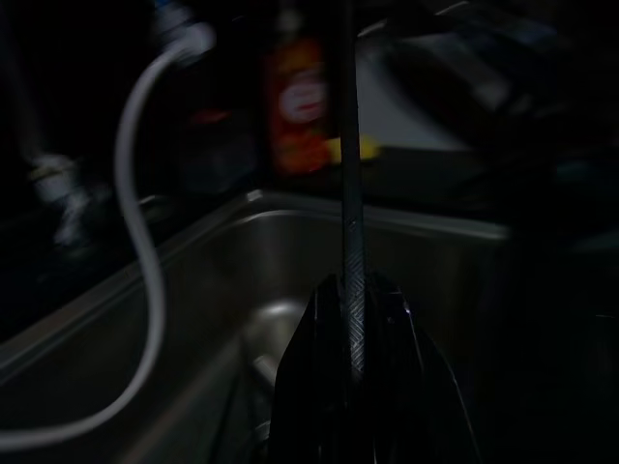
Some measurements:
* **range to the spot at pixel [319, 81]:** 59.3 cm.
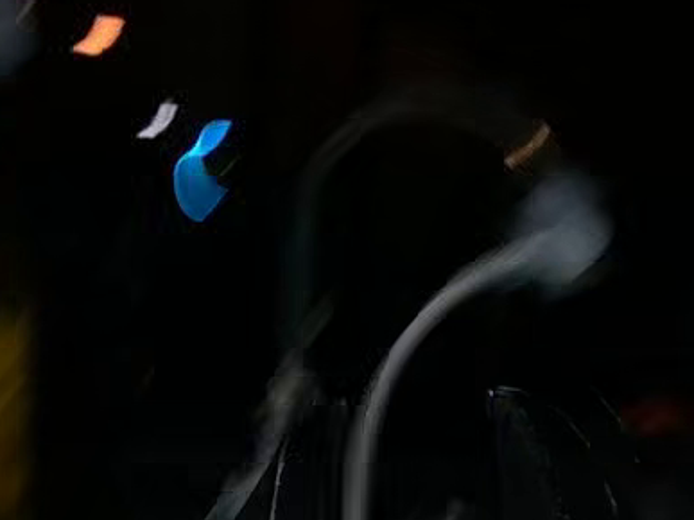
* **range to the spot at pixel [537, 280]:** 39.5 cm.
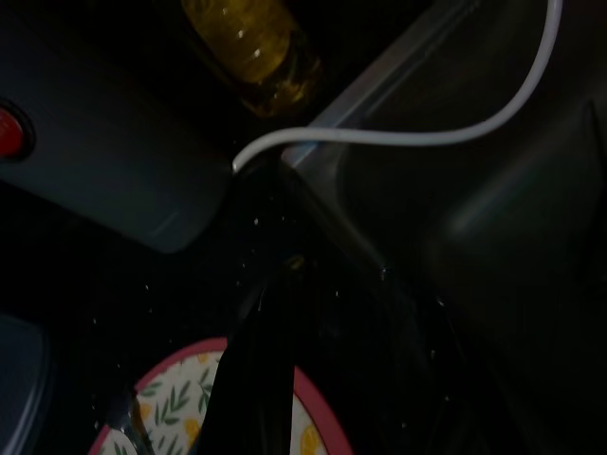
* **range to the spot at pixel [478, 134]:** 33.0 cm.
